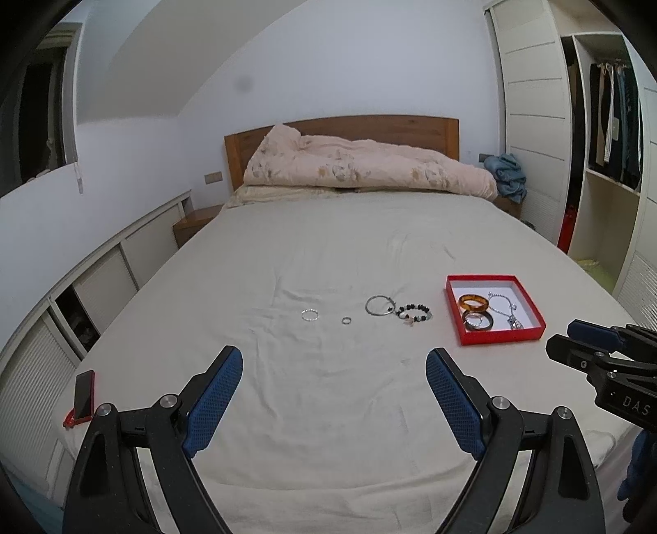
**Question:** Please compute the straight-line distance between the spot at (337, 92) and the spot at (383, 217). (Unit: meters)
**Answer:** Approximately 1.19 m.

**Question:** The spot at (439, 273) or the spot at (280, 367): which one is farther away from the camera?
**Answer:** The spot at (439, 273) is the more distant one.

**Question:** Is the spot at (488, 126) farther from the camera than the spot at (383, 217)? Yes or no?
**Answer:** yes

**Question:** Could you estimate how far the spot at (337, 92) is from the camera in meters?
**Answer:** Looks like 1.50 m.

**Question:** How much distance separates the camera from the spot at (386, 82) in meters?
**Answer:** It's 1.43 m away.

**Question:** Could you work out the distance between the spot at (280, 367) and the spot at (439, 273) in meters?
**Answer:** Estimated: 0.48 m.

